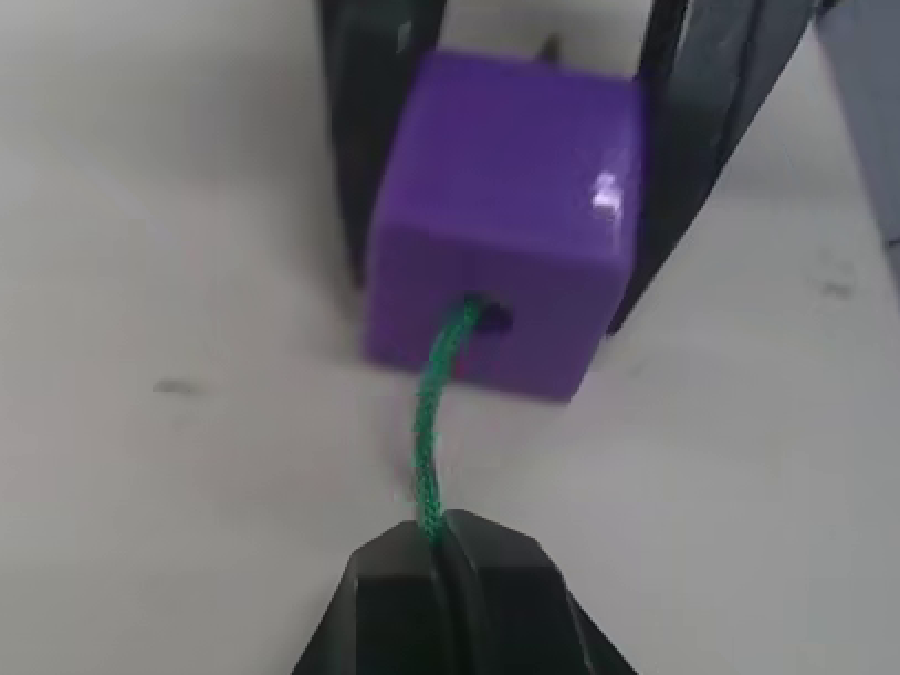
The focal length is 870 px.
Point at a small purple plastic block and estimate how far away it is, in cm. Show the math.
Location: (514, 184)
Opposite edges: (380, 195), (633, 250)
Span in pixels = sqrt((633 - 380)^2 + (250 - 195)^2) = 259 px
Physical span ≈ 2.9 cm
Depth = focal length * physical span / span in pixels = 870 * 2.9 / 259 = 9.7 cm
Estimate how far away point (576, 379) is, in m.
0.111
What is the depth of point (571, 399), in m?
0.115
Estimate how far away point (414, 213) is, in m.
0.099
